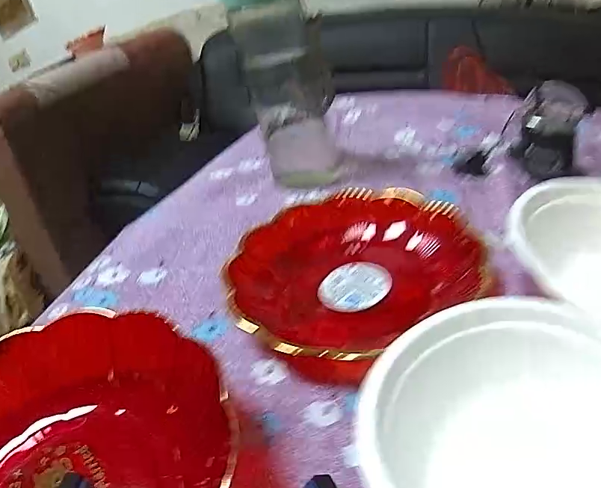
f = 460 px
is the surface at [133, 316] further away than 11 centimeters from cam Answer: yes
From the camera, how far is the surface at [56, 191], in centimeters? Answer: 120.5
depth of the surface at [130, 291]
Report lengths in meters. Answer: 0.319
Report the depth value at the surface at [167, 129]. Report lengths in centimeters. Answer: 161.2
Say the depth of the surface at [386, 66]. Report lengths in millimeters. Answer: 1388
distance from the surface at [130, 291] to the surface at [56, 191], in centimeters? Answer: 107.4
